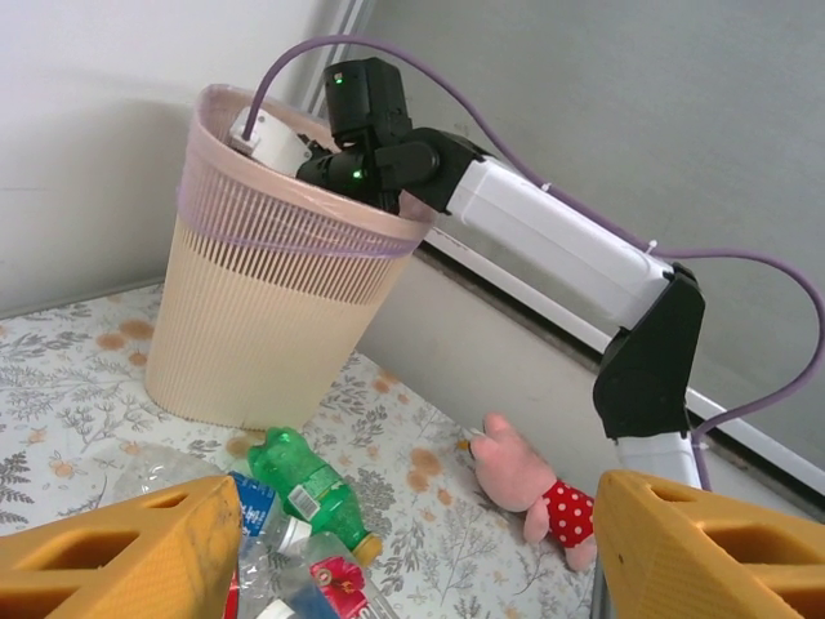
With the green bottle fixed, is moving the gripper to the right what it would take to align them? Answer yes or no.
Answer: No.
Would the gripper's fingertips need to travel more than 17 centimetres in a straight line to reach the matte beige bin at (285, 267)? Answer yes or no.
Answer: Yes.
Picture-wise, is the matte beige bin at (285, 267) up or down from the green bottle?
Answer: Up.
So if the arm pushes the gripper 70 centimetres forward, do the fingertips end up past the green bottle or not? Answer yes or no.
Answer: Yes.
